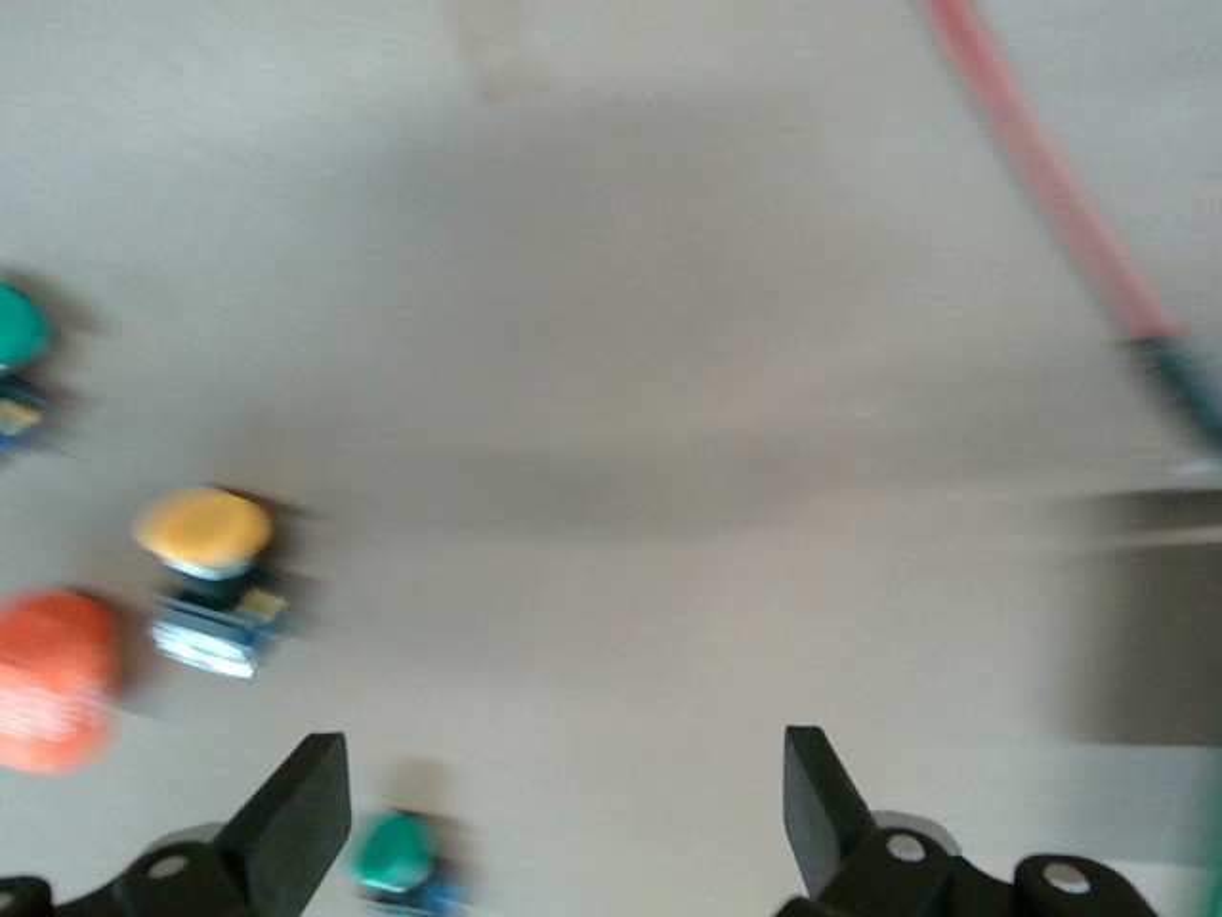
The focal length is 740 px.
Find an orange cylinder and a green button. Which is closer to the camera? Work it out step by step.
Orange cylinder: pixel (58, 635), depth: about 33.6 cm
Green button: pixel (23, 323), depth: about 26.4 cm
Compare the depths: 26.4 < 33.6
Answer: green button
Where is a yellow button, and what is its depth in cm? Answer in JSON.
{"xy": [201, 526], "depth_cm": 28.7}
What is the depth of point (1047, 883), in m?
0.095
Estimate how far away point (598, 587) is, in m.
0.293
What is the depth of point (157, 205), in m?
0.247
